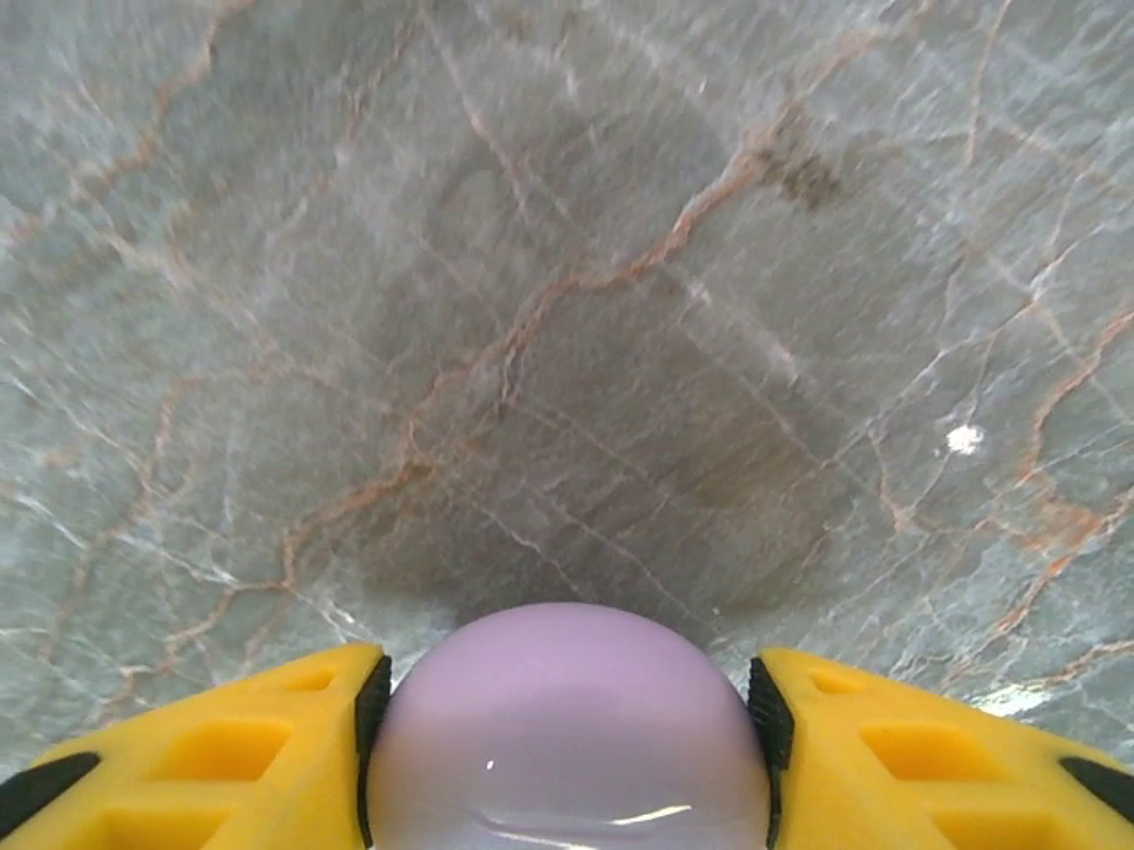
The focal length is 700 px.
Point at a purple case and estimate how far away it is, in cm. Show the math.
Pixel: (564, 753)
Edge pixels: (385, 726), (752, 726)
Span in the image = 752 − 385 = 367 px
Real span ≈ 4.2 cm
Distance = focal length × real span / span in the image = 700 × 4.2 / 367 = 8.0 cm
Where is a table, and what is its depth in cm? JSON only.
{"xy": [532, 266], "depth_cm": 9.1}
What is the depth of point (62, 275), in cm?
9.4
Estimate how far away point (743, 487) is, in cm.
9.9
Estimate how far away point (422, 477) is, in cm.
10.1
